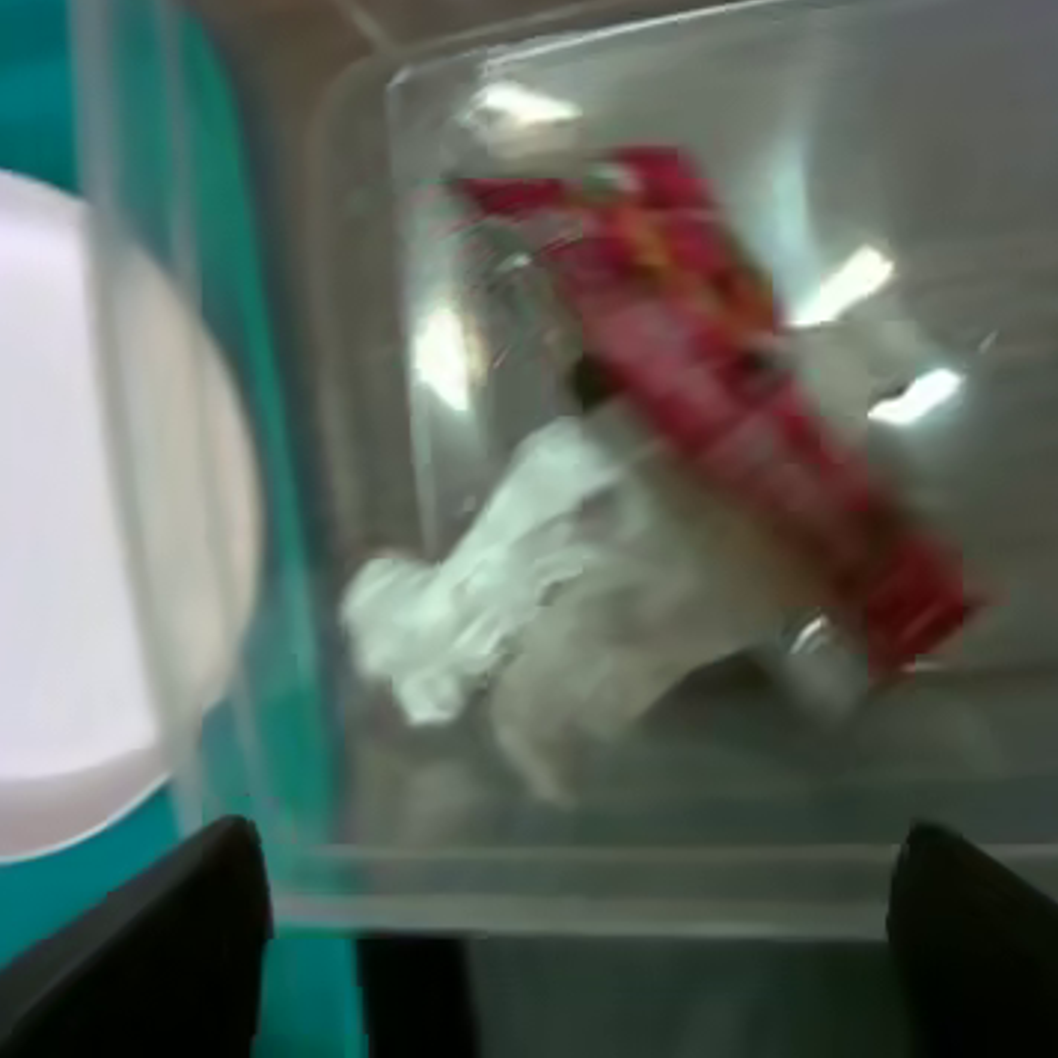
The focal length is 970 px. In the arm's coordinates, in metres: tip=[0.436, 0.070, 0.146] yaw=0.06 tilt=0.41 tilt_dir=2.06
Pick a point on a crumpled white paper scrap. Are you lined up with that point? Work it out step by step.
Crumpled white paper scrap: at (527, 625)
Spot straight below the gripper: (658, 676)
Offset right in the picture: about -0.026 m
Offset up in the picture: about 0.009 m
Picture right, in the arm's axes = (cos(yaw), sin(yaw)) = (cos(0.06), sin(0.06)) = (0.998, 0.060)
Picture up, in the arm's axes = (-sin(yaw), cos(yaw)) = (-0.060, 0.998)
Move = offset right * picture right + offset up * picture up = -0.026 * (0.998, 0.060) + 0.009 * (-0.060, 0.998) = (-0.026, 0.007) m
Target = tip + move = (0.436, 0.070) + (-0.026, 0.007) = (0.410, 0.077) m
Length of the move = sqrt((-0.026)^2 + 0.007^2) = 0.027 m
Lined up (within 0.02 m)? 0.027 >= 0.02, so no
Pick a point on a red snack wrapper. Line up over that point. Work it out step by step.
Red snack wrapper: at (732, 390)
Spot straight below the gripper: (658, 676)
Offset right in the picture: about 0.013 m
Offset up in the picture: about 0.052 m
Picture right, in the arm's axes = (cos(yaw), sin(yaw)) = (cos(0.06), sin(0.06)) = (0.998, 0.060)
Picture up, in the arm's axes = (-sin(yaw), cos(yaw)) = (-0.060, 0.998)
Move = offset right * picture right + offset up * picture up = 0.013 * (0.998, 0.060) + 0.052 * (-0.060, 0.998) = (0.010, 0.053) m
Target = tip + move = (0.436, 0.070) + (0.010, 0.053) = (0.446, 0.123) m
Length of the move = sqrt(0.010^2 + 0.053^2) = 0.054 m
Lined up to begin with (within 0.02 m)? 0.054 >= 0.02, so no
